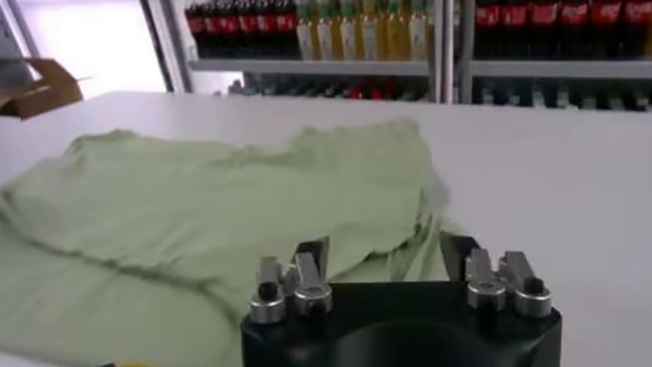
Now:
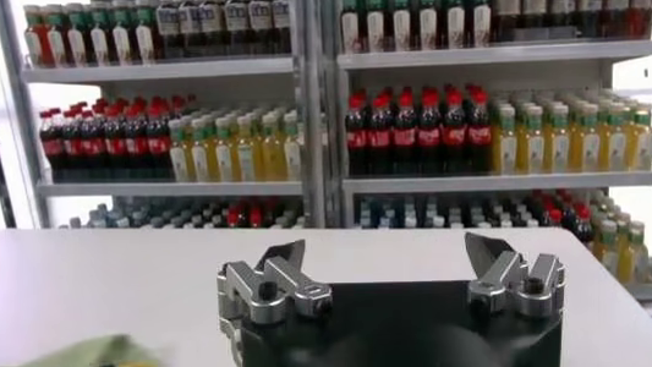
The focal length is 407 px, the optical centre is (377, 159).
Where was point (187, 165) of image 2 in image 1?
[313, 43]
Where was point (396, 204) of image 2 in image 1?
[522, 91]
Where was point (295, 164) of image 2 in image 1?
[420, 43]
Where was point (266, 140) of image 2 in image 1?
[390, 16]
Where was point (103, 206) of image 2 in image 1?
[238, 82]
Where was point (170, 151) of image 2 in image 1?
[297, 28]
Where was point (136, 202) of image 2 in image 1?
[267, 79]
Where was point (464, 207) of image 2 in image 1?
[600, 97]
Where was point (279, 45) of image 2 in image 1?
out of view
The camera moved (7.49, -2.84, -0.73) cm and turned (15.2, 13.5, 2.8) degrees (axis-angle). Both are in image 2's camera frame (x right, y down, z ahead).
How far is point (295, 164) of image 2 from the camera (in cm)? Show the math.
In image 1: (420, 43)
Lens distortion: small
Corrected for the turn = (420, 43) rotated by (-15.2, -13.5, -2.8) degrees = (320, 155)
Disparity in x = 320 - 295 = 25 px
Pixels from centre = 320 - 377 = -57 px
Depth = (focal length * move right - pixels from centre * move ahead) / disparity = (407 * 7.49 - (-57) * (-0.73)) / 25 = (3048.43 - 41.61) / 25 = 3006.82 / 25 = 120.3 cm
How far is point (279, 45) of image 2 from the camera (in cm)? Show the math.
In image 1: out of view, so can't triangulate
Depth ≈ 119.1 cm
